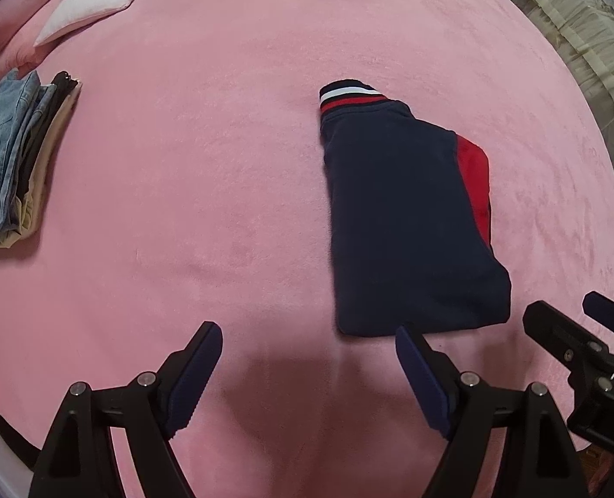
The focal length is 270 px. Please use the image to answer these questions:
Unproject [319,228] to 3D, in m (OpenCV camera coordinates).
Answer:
(0.010, -0.018, 0.224)

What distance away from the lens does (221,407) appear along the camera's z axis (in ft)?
0.635

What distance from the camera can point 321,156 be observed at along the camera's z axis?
23.9 centimetres

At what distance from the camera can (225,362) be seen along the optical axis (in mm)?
204

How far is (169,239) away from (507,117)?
0.427 metres

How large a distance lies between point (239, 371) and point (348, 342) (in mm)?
94

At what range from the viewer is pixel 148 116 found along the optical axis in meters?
0.258

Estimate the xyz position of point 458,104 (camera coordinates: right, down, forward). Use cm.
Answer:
(18.0, -17.6, 24.9)

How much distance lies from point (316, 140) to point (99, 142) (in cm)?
29.2

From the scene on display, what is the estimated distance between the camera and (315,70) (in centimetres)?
26.1

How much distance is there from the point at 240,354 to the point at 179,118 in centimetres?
25.9

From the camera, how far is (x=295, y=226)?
225 mm

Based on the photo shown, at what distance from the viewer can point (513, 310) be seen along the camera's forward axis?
7.61 inches

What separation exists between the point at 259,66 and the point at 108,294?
1.018 feet

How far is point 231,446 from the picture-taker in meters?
0.186

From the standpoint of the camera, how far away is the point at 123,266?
0.227 metres

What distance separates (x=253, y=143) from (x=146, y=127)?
0.147 metres

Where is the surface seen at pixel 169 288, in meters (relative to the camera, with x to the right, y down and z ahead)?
(-0.127, 0.035, 0.221)
